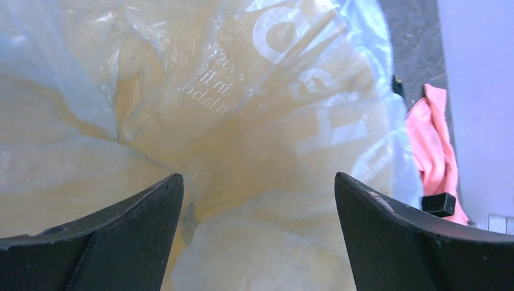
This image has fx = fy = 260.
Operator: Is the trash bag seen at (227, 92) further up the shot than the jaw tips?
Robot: Yes.
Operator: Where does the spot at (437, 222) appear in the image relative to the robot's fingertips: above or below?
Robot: Below.
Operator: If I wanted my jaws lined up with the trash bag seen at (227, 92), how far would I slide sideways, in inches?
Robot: Left: 1.0 inches.
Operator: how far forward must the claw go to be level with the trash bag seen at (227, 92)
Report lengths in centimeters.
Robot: 9.6 centimeters.
